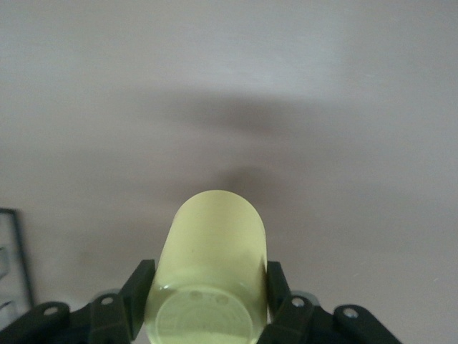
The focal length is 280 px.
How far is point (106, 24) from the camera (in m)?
0.288
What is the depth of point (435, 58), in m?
0.270
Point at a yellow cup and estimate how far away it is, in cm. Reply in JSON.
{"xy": [207, 295], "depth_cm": 11.4}
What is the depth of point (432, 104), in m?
0.282
